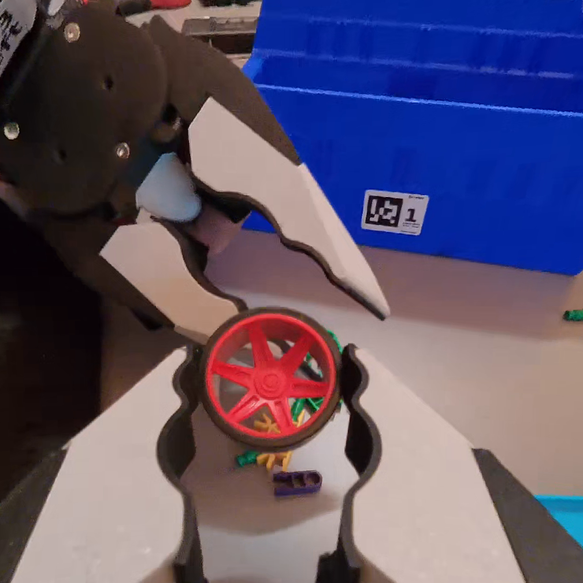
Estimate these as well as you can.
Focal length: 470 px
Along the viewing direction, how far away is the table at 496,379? The camera is 0.266 m from the table at 496,379.
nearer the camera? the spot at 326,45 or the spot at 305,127 The spot at 305,127 is the nearer one.
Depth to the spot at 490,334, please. About 0.293 m from the camera.
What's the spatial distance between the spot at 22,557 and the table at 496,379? Straight line: 0.259 m.
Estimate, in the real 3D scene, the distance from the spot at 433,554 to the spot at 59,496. approx 0.063 m
